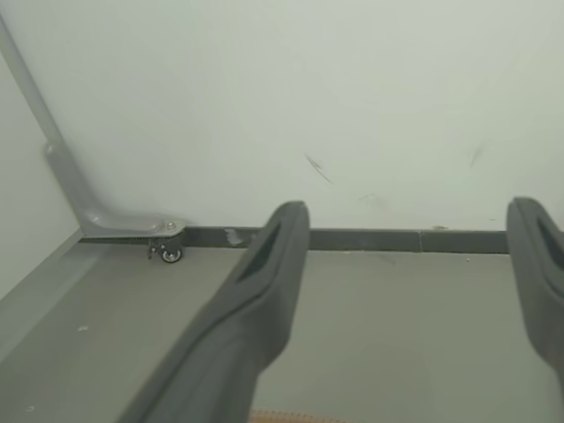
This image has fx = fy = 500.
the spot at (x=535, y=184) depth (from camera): 0.743 m
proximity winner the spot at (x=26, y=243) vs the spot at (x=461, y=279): The spot at (x=461, y=279)
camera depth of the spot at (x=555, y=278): 0.082 m
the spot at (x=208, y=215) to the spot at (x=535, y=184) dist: 0.622 m
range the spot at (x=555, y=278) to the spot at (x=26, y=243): 1.047 m
